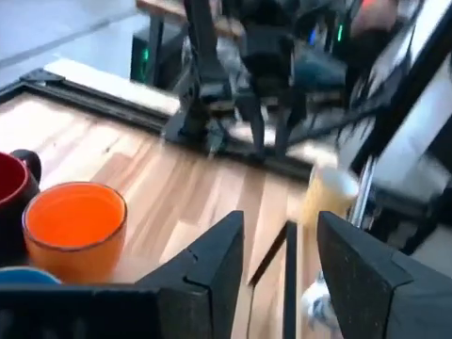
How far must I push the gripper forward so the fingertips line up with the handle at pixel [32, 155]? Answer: Estimated 24.6 centimeters.
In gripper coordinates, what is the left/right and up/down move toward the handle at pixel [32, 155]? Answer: It's 27.8 centimeters left and 4.9 centimeters down in the gripper's frame.
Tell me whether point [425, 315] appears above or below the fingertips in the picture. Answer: In the picture, point [425, 315] is below the fingertips.
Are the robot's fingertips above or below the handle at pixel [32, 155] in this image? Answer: The robot's fingertips appear below the handle at pixel [32, 155] in the image.
